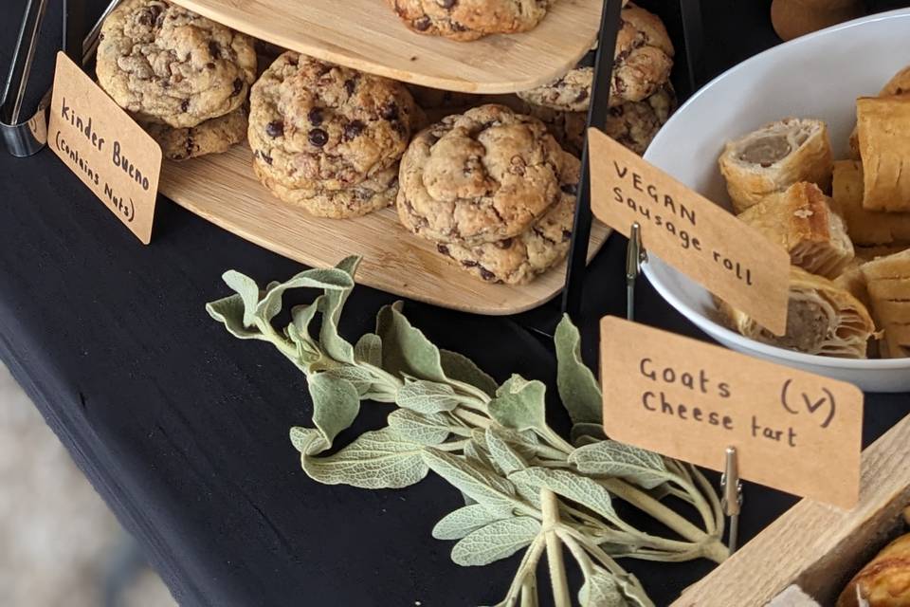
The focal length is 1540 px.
Prompt: Counting whichever dimension is longest, which is bigger, the cardboard tag at 731,412 or the sausage roll piece at 814,319?
Response: cardboard tag

Prompt: I want to know how far the cardboard tag at 731,412 is from the camera. Measure in m. Number only.
Response: 0.500

Prompt: Width of the baked good in background at 328,135 please. Measure in m. Number only.
Response: 0.076

Prompt: depth from camera for the baked good in background at 328,135
Measure in m. Number only.
Response: 0.682

Prompt: how wide the stack of cookies at 490,193 is in m? Number only.
Response: 0.081

Prompt: Give the depth of the metal clamp at 732,495 relative to the camera. Measure in m. Number only.
Response: 0.520

Prompt: What's the grasp width for the metal clamp at 732,495 in m? Number only.
Response: 0.007

